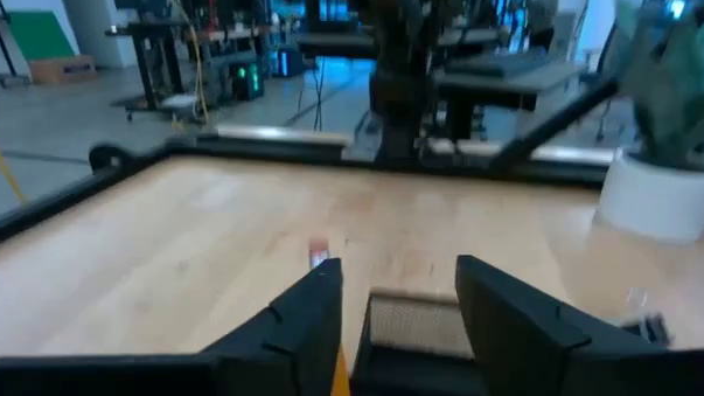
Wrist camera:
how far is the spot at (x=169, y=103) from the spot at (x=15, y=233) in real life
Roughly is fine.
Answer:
Approximately 4.02m.
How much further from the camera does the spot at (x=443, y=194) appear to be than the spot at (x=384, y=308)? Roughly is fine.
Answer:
Just about 0.23m.
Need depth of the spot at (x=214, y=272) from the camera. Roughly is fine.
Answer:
0.34m.
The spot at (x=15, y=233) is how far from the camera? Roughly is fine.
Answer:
Looks like 0.40m.
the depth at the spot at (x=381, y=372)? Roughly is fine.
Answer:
I'd say 0.24m.
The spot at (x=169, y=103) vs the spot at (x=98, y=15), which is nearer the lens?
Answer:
The spot at (x=169, y=103), it seems.
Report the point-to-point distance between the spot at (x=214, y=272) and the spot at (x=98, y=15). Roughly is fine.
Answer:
About 6.02m.
